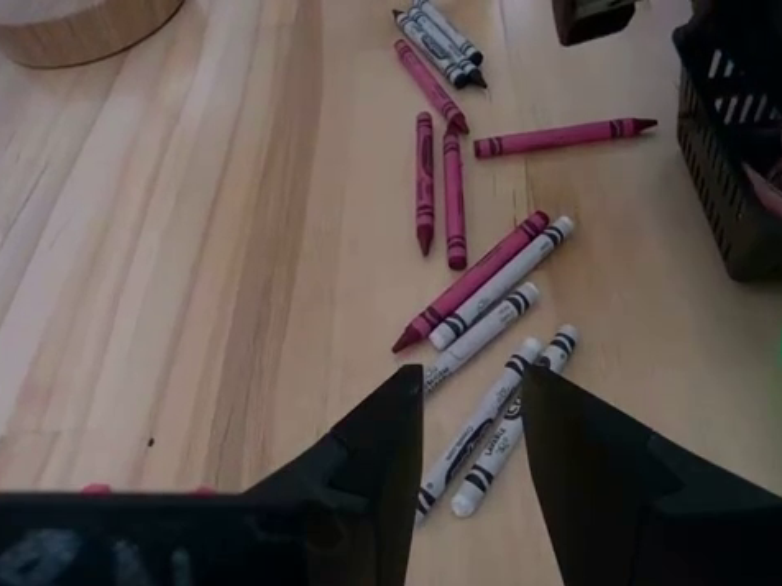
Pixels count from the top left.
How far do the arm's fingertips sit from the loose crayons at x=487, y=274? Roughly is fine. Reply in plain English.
The separation between the fingertips and the loose crayons at x=487, y=274 measures 12 cm.
